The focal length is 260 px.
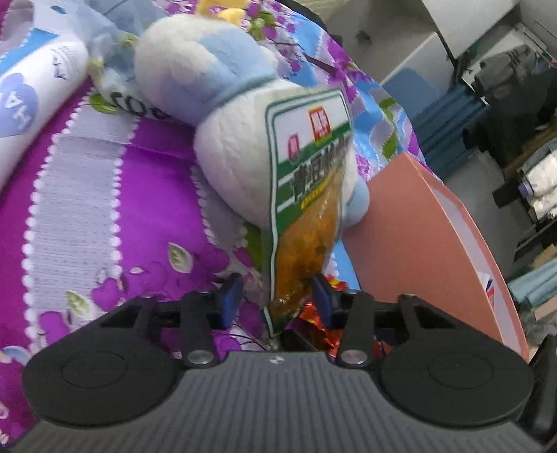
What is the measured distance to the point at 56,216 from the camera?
114 mm

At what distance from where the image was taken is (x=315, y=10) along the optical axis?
53.25 inches

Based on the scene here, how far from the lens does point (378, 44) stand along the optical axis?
159.6 cm

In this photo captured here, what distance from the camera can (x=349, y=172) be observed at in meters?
0.195

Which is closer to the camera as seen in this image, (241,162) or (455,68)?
(241,162)

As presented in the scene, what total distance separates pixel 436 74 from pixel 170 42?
225.8 centimetres

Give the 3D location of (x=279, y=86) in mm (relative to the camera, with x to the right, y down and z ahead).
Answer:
(1, -92, 166)

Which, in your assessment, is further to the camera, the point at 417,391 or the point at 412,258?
the point at 412,258

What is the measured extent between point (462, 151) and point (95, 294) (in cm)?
247.1

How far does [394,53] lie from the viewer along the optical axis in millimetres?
1500

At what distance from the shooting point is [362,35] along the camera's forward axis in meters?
1.633

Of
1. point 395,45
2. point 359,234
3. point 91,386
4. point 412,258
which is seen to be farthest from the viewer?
point 395,45

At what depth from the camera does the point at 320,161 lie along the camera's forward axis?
4.82 inches

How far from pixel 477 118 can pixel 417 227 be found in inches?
56.76

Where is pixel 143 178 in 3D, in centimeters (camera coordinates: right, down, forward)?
(-9.8, -2.9, 17.1)

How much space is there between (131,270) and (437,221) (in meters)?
0.246

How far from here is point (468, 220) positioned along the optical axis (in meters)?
0.416
